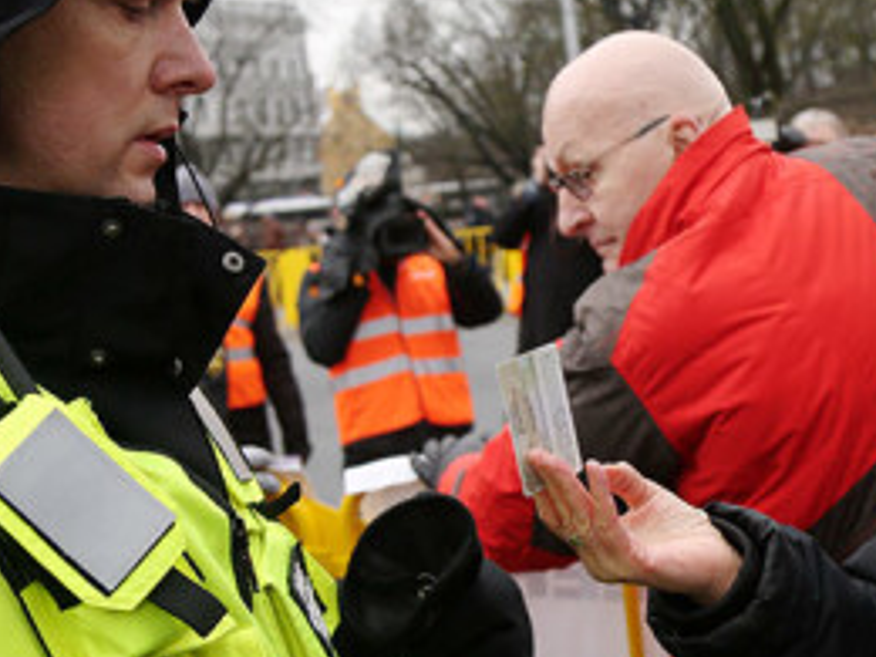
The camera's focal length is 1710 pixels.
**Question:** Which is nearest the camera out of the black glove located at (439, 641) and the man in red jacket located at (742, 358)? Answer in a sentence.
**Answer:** Measured from the camera, the closer of the black glove located at (439, 641) and the man in red jacket located at (742, 358) is the black glove.

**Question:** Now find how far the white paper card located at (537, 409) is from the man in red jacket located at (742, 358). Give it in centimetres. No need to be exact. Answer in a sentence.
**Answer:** The estimated distance from the white paper card located at (537, 409) to the man in red jacket located at (742, 358) is 36 centimetres.

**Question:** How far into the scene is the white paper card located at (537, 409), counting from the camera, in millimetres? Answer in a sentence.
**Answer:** The white paper card located at (537, 409) sits 1192 millimetres from the camera.

